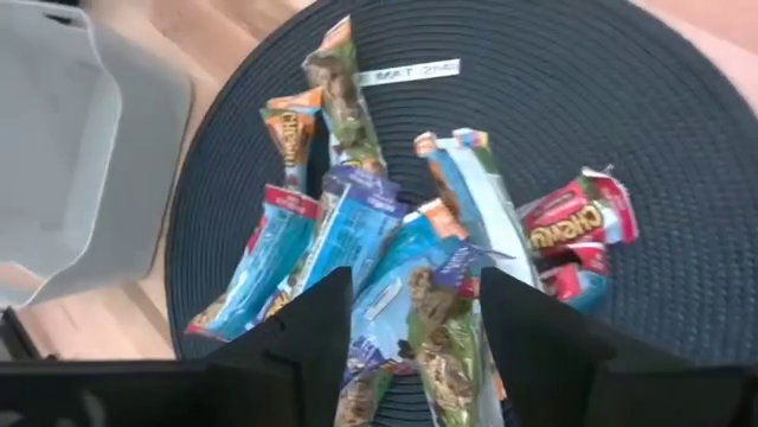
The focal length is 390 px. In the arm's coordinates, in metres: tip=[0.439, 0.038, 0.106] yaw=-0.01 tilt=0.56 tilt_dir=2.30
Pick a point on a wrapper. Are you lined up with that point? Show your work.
Wrapper: at (280, 239)
Where the gripper would land: (460, 265)
Error right in the image ≈ -0.105 m
Error up in the image ≈ 0.010 m
Image right, in the arm's axes = (cos(yaw), sin(yaw)) = (cos(-0.01), sin(-0.01)) = (1.000, -0.010)
Image up, in the arm's axes = (-sin(yaw), cos(yaw)) = (0.010, 1.000)
Move = error right · image right + error up · image up = -0.105 · (1.000, -0.010) + 0.010 · (0.010, 1.000) = (-0.105, 0.011) m
Target = tip + move = (0.439, 0.038) + (-0.105, 0.011) = (0.334, 0.049) m
Length of the move = √((-0.105)² + 0.011²) = 0.106 m
Lined up (within 0.02 m)? 0.106 ≥ 0.02, so no
